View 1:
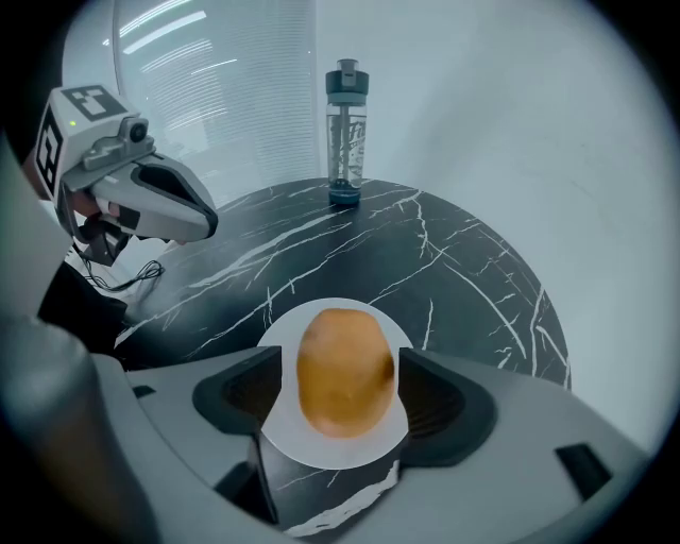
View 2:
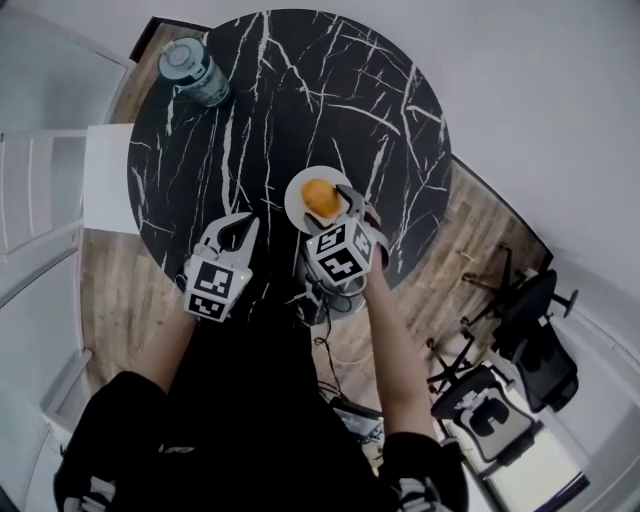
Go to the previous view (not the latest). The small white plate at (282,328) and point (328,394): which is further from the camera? small white plate at (282,328)
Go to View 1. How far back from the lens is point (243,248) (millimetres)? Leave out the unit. 246
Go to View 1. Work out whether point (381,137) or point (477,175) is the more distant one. point (381,137)
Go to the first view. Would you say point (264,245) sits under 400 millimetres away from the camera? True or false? true
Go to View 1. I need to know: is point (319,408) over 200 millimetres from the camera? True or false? false
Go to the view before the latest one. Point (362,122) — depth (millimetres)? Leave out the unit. 212
